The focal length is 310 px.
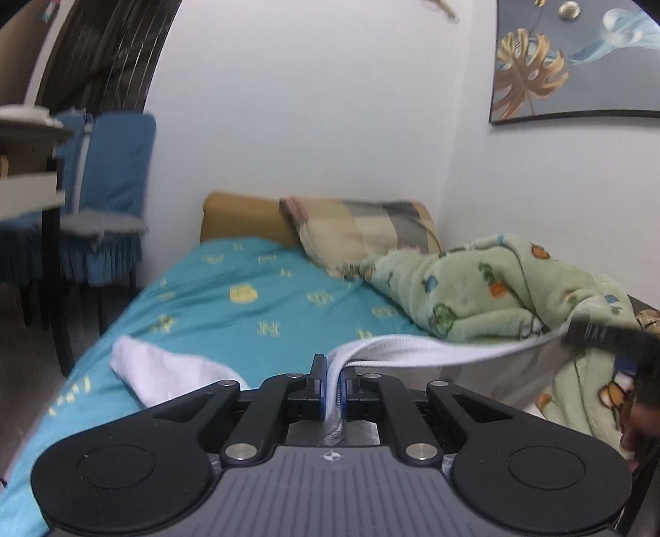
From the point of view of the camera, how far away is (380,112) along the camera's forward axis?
4.232 ft

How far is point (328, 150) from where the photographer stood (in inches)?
51.48

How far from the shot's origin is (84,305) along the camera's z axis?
1.140 metres

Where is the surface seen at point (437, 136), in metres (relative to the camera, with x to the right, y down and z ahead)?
(0.537, -0.779, 1.377)

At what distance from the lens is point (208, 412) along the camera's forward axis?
0.246ft

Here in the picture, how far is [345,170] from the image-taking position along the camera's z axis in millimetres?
1352

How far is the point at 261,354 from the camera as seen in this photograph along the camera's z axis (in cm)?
47.4

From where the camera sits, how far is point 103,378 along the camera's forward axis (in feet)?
1.024

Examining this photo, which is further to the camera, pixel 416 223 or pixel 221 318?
pixel 416 223

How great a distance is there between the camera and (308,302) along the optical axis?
728 millimetres

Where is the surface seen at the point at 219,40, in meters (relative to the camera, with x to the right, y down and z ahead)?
(-0.532, -1.168, 1.022)

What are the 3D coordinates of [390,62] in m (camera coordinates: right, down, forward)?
(0.286, -1.123, 1.207)

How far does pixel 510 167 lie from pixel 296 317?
1.033 m

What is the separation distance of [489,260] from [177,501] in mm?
741

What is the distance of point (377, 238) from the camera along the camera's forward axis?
1.191m

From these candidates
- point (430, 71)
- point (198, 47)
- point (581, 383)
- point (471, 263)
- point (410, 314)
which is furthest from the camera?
point (430, 71)

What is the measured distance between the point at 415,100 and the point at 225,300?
1.338 m

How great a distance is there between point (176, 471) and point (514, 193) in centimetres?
127.4

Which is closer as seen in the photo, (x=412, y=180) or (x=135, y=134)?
(x=135, y=134)

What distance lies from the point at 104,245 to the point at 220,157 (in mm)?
642

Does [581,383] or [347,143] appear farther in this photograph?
[347,143]

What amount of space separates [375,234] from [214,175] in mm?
763

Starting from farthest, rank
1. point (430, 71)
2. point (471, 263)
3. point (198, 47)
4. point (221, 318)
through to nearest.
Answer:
1. point (430, 71)
2. point (198, 47)
3. point (471, 263)
4. point (221, 318)
